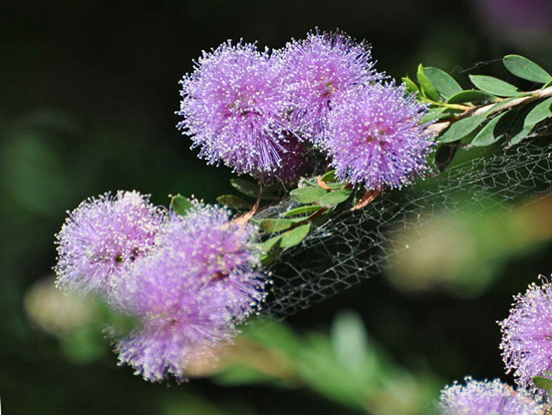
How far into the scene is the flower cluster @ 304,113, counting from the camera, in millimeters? 277 mm
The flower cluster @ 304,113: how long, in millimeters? 63 mm
